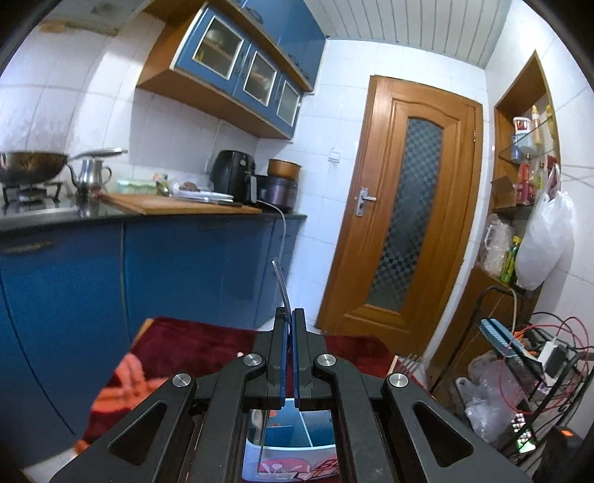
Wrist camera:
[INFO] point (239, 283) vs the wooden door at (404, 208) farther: The wooden door at (404, 208).
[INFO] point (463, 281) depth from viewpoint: 1.19 m.
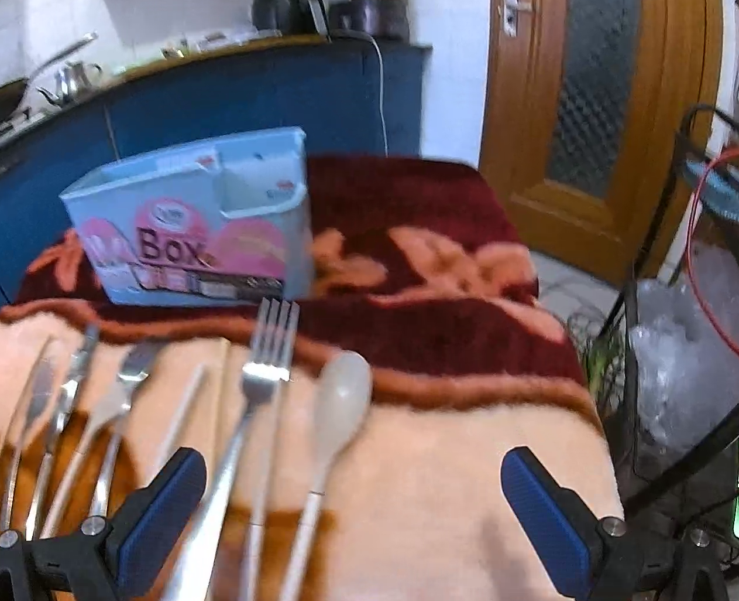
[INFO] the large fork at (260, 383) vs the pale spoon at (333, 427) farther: The large fork.
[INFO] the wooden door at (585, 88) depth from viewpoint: 0.92 m.
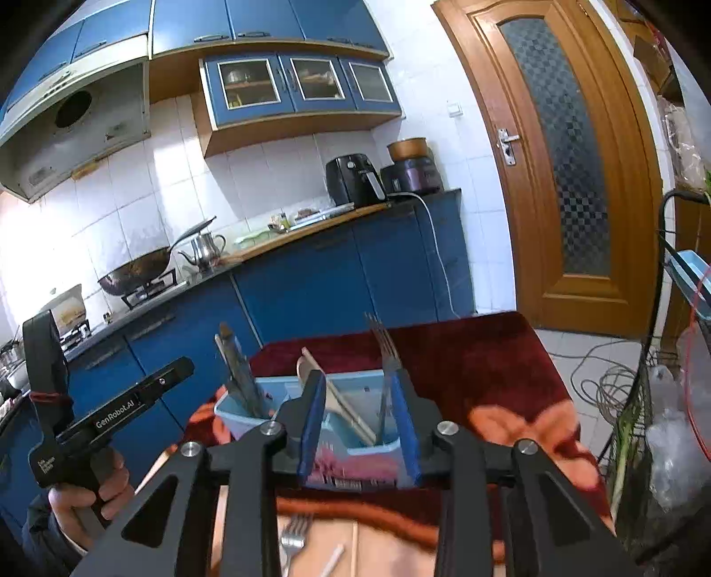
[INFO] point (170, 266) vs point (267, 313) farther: Point (170, 266).
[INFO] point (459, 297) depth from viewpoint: 1.49 m.
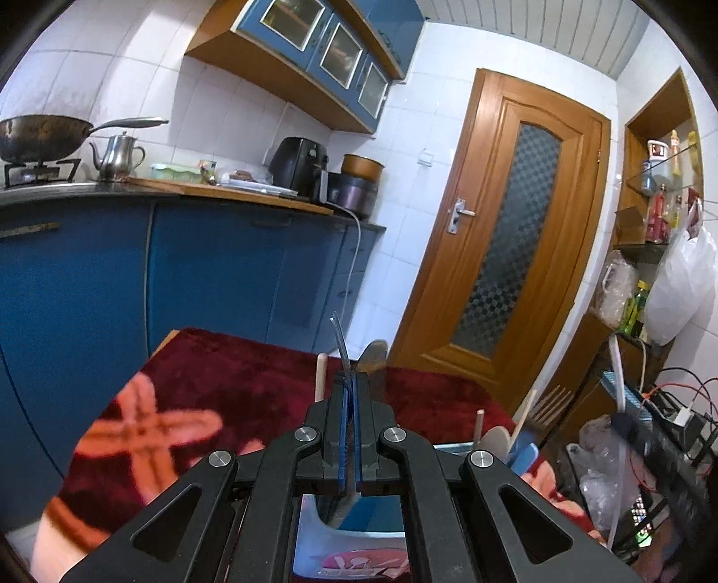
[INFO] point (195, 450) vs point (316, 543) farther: Point (195, 450).
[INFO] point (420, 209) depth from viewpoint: 1.40 m.
